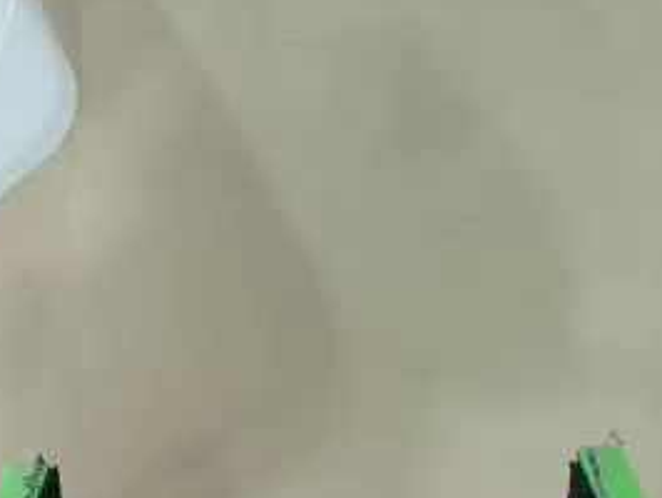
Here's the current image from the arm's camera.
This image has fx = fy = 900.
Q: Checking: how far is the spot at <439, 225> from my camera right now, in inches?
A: 9.3
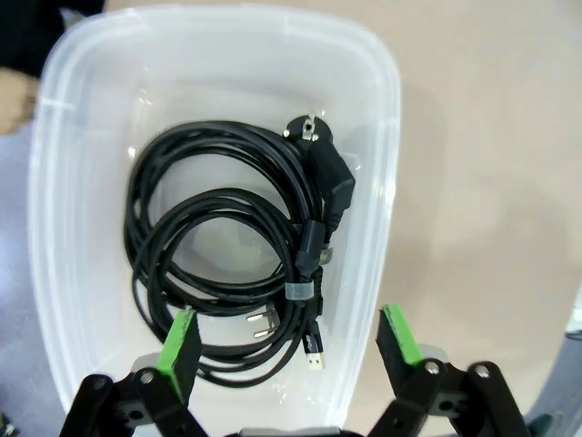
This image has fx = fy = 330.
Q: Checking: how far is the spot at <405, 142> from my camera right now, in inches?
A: 10.7
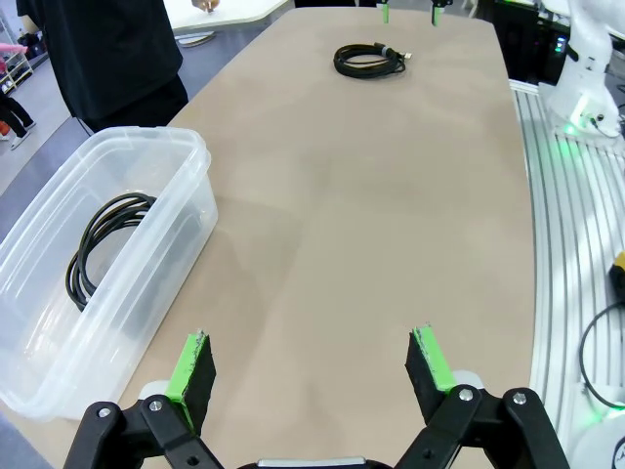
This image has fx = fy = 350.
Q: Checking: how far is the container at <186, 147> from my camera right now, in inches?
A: 14.4
